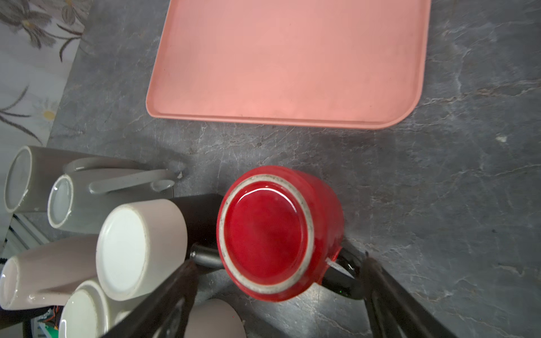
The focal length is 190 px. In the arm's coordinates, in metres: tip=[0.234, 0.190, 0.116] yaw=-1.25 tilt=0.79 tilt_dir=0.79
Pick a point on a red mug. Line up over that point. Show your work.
Red mug: at (280, 216)
Where the gripper would land: (291, 259)
Gap right in the picture ≈ -0.007 m
Gap up in the picture ≈ 0.023 m
Picture right, in the arm's axes = (cos(yaw), sin(yaw)) = (cos(-1.25), sin(-1.25)) = (0.315, -0.949)
Picture up, in the arm's axes = (-sin(yaw), cos(yaw)) = (0.949, 0.315)
Move = gap right · picture right + gap up · picture up = -0.007 · (0.315, -0.949) + 0.023 · (0.949, 0.315) = (0.020, 0.014) m
Goal = tip + move = (0.234, 0.190) + (0.020, 0.014) = (0.254, 0.204) m
Length of the move = √(0.020² + 0.014²) = 0.024 m
Lined up already (within 0.02 m)? 0.024 ≥ 0.02, so no
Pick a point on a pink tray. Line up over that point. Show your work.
Pink tray: at (296, 62)
Where the gripper would land: (291, 259)
Gap right in the picture ≈ -0.019 m, after correcting for the viewing angle (in raw pixels, the point is right of the landing spot)
Gap up in the picture ≈ 0.188 m
Picture right, in the arm's axes = (cos(yaw), sin(yaw)) = (cos(-1.25), sin(-1.25)) = (0.315, -0.949)
Picture up, in the arm's axes = (-sin(yaw), cos(yaw)) = (0.949, 0.315)
Move = gap right · picture right + gap up · picture up = -0.019 · (0.315, -0.949) + 0.188 · (0.949, 0.315) = (0.172, 0.077) m
Goal = tip + move = (0.234, 0.190) + (0.172, 0.077) = (0.406, 0.267) m
Length of the move = √(0.172² + 0.077²) = 0.188 m
Lined up already (within 0.02 m)? 0.188 ≥ 0.02, so no
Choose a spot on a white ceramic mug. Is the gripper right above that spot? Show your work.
White ceramic mug: at (53, 268)
Where the gripper would land: (291, 259)
Gap right in the picture ≈ -0.313 m
Gap up in the picture ≈ -0.037 m
Picture right, in the arm's axes = (cos(yaw), sin(yaw)) = (cos(-1.25), sin(-1.25)) = (0.315, -0.949)
Picture up, in the arm's axes = (-sin(yaw), cos(yaw)) = (0.949, 0.315)
Move = gap right · picture right + gap up · picture up = -0.313 · (0.315, -0.949) + (-0.037) · (0.949, 0.315) = (-0.134, 0.285) m
Goal = tip + move = (0.234, 0.190) + (-0.134, 0.285) = (0.100, 0.475) m
Length of the move = √((-0.134)² + 0.285²) = 0.315 m
Lined up (within 0.02 m)? 0.315 ≥ 0.02, so no
